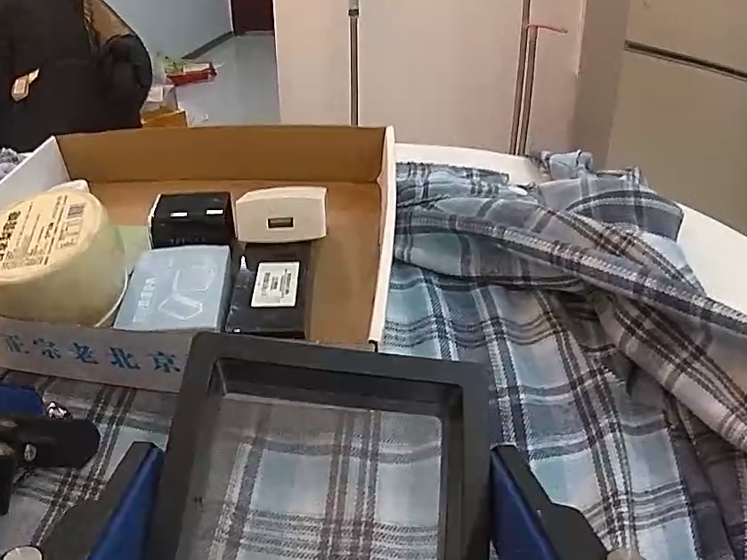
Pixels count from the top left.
- What is the distance between the camera and the cardboard box @ (130,166)? Tell me briefly.
- 35.4 cm.
- What's the grasp width for the white charger @ (268,214)? Tell me briefly.
- About 2.8 cm across.
- The plaid cloth @ (664,415) — depth? Tell me briefly.
- The camera is 19.5 cm from the plaid cloth @ (664,415).
- Estimate the distance from the camera to the white charger @ (268,214). Tell me briefly.
- Looks like 26.5 cm.
- What's the span of the white charger @ (268,214) along its longest direction? Tell me briefly.
- 4.5 cm end to end.
